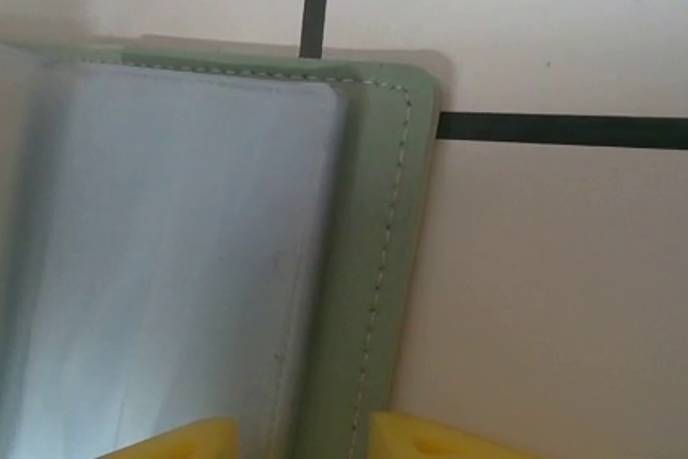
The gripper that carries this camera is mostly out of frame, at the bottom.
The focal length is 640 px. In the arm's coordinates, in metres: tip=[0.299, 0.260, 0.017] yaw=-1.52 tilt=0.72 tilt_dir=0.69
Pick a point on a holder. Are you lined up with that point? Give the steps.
Holder: at (389, 271)
Spot straight below the gripper: (304, 449)
Error right in the image ≈ 0.013 m
Error up in the image ≈ 0.025 m
Image right, in the arm's axes = (cos(yaw), sin(yaw)) = (cos(-1.52), sin(-1.52)) = (0.051, -0.999)
Image up, in the arm's axes = (-sin(yaw), cos(yaw)) = (0.999, 0.051)
Move = error right × image right + error up × image up = 0.013 × (0.051, -0.999) + 0.025 × (0.999, 0.051) = (0.026, -0.012) m
Goal = tip + move = (0.299, 0.260) + (0.026, -0.012) = (0.325, 0.248) m
Length of the move = √(0.026² + (-0.012)²) = 0.029 m
Lined up (within 0.02 m)? 0.029 ≥ 0.02, so no
